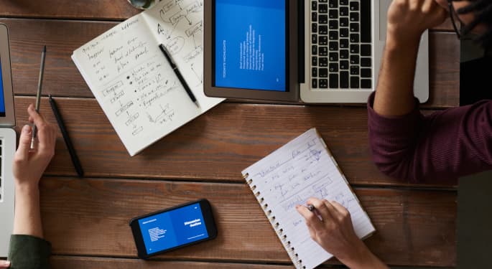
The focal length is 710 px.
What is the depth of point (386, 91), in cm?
110.9
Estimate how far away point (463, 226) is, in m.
1.558
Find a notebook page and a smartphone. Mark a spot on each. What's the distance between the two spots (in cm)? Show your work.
Notebook page: pixel (136, 84), depth ≈ 121.1 cm
Smartphone: pixel (173, 228), depth ≈ 120.0 cm
Offset across the image ≈ 25.3 cm
Depth offset = 121.1 - 120.0 = 1.1 cm
Total distance = sqrt(offset across the image^2 + depth offset^2) = sqrt(25.3^2 + 1.1^2) = 25.3 cm
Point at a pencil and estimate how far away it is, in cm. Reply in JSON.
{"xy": [39, 93], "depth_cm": 119.9}
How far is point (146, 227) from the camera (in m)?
1.200
